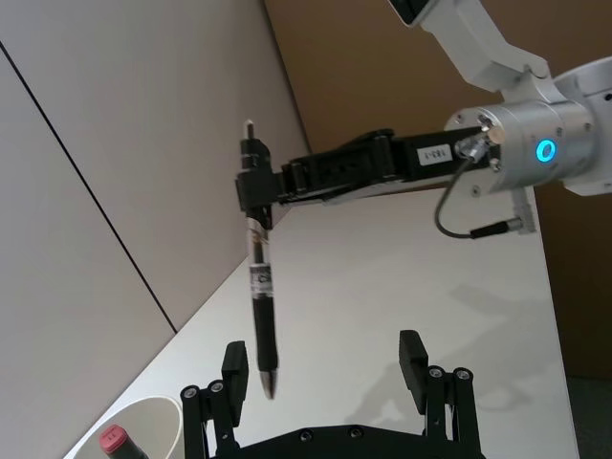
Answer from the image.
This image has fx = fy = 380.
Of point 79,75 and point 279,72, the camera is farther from point 279,72.
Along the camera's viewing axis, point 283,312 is 55 centimetres out.
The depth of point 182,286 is 60 centimetres.
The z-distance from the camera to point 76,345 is 46 centimetres.
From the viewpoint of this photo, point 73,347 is 45 centimetres away.
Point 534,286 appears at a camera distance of 45 centimetres.
